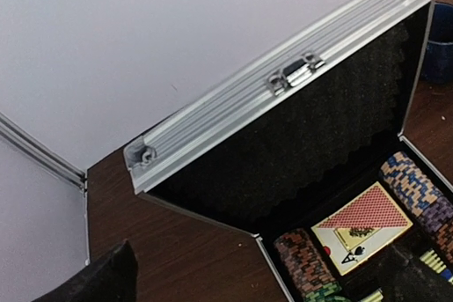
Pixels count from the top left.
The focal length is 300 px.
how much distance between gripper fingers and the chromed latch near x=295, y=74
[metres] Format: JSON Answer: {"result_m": 0.085}
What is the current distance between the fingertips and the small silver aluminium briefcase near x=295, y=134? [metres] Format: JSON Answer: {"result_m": 0.123}
